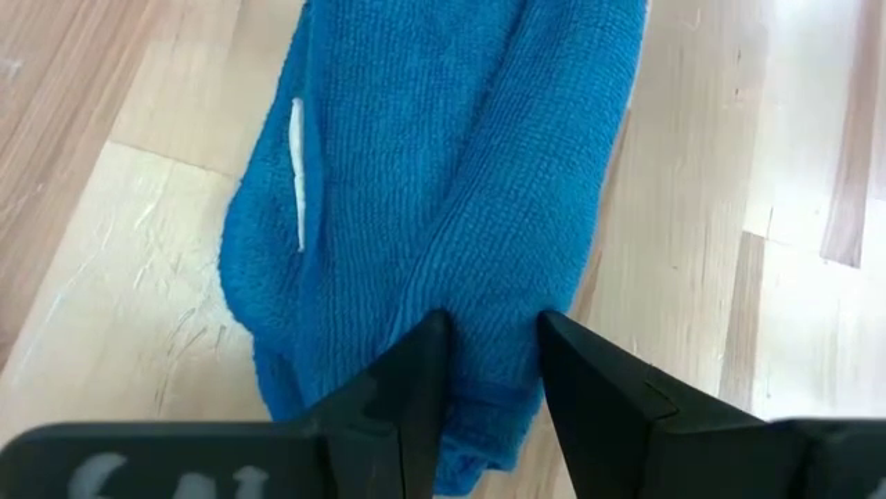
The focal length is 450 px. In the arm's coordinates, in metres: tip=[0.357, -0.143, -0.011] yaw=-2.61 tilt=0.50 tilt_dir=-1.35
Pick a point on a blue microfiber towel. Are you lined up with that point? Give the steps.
Blue microfiber towel: pixel (460, 94)
Going straight down, the gripper lands at: (488, 332)
Offset right in the picture ≈ -0.008 m
Offset up in the picture ≈ 0.058 m
Picture right, in the arm's axes = (cos(yaw), sin(yaw)) = (cos(-2.61), sin(-2.61)) = (-0.862, -0.507)
Picture up, in the arm's axes = (-sin(yaw), cos(yaw)) = (0.507, -0.862)
Move = offset right × picture right + offset up × picture up = -0.008 × (-0.862, -0.507) + 0.058 × (0.507, -0.862) = (0.036, -0.046) m
New position = tip + move = (0.357, -0.143) + (0.036, -0.046) = (0.393, -0.189) m
Length of the move = √(0.036² + (-0.046)²) = 0.058 m
Lined up (within 0.02 m)? 0.058 ≥ 0.02, so no
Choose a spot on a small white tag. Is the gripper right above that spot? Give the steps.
Small white tag: pixel (296, 119)
Going straight down, the gripper lands at: (488, 332)
Offset right in the picture ≈ -0.047 m
Offset up in the picture ≈ 0.051 m
Picture right, in the arm's axes = (cos(yaw), sin(yaw)) = (cos(-2.61), sin(-2.61)) = (-0.862, -0.507)
Picture up, in the arm's axes = (-sin(yaw), cos(yaw)) = (0.507, -0.862)
Move = offset right × picture right + offset up × picture up = -0.047 × (-0.862, -0.507) + 0.051 × (0.507, -0.862) = (0.066, -0.020) m
New position = tip + move = (0.357, -0.143) + (0.066, -0.020) = (0.423, -0.163) m
Length of the move = √(0.066² + (-0.020)²) = 0.069 m
Lined up (within 0.02 m)? 0.069 ≥ 0.02, so no
